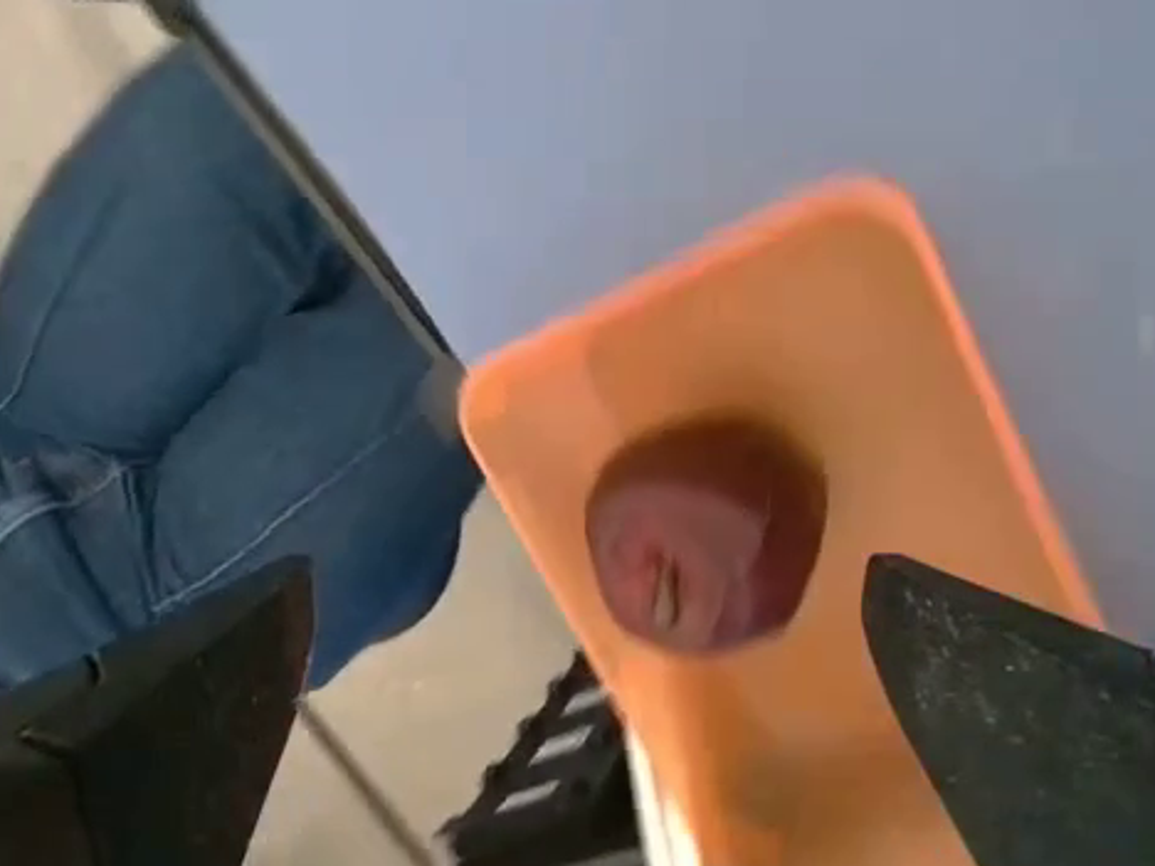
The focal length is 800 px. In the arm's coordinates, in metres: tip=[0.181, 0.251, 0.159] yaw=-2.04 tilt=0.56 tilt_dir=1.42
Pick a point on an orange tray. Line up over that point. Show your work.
Orange tray: pixel (793, 329)
Where the gripper would land: (830, 277)
Gap right in the picture ≈ -0.007 m
Gap up in the picture ≈ -0.017 m
Picture right, in the arm's axes = (cos(yaw), sin(yaw)) = (cos(-2.04), sin(-2.04)) = (-0.452, -0.892)
Picture up, in the arm's axes = (-sin(yaw), cos(yaw)) = (0.892, -0.452)
Move = gap right * picture right + gap up * picture up = -0.007 * (-0.452, -0.892) + (-0.017) * (0.892, -0.452) = (-0.012, 0.014) m
New position = tip + move = (0.181, 0.251) + (-0.012, 0.014) = (0.169, 0.265) m
Distance to move = sqrt((-0.012)^2 + 0.014^2) = 0.018 m
Already lined up (within 0.02 m)? 0.018 < 0.02, so yes
